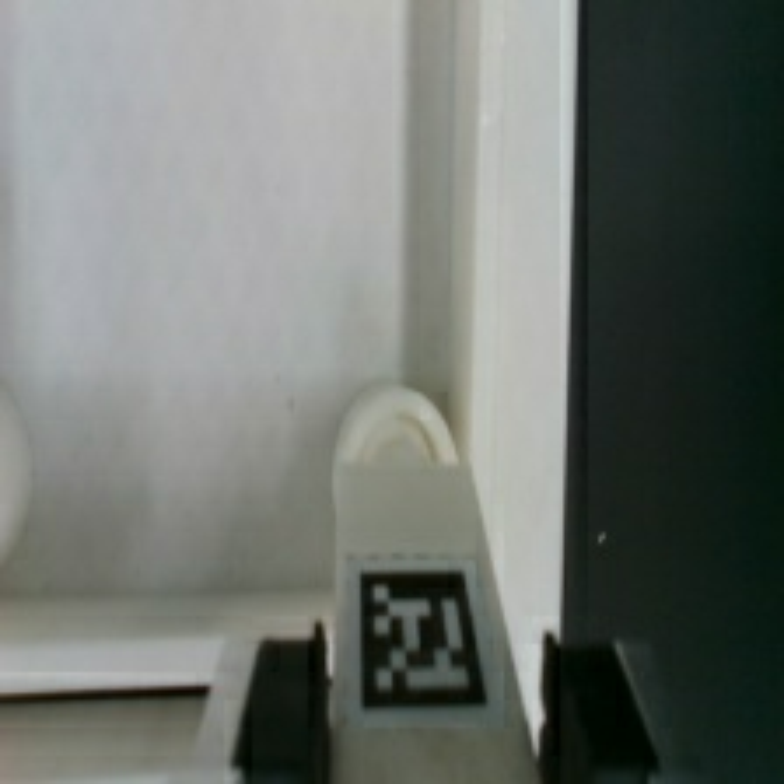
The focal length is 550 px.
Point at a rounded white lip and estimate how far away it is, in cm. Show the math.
Position in the image: (397, 435)
Endpoints: (339, 434), (444, 422)
Span in pixels = √((444 - 339)² + (434 - 422)²) = 106 px
True span ≈ 3.1 cm
Depth = focal length · true span / span in pixels = 550 · 3.1 / 106 = 16.1 cm
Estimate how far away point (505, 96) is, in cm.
14.5
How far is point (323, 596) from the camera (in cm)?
16.2
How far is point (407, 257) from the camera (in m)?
0.168
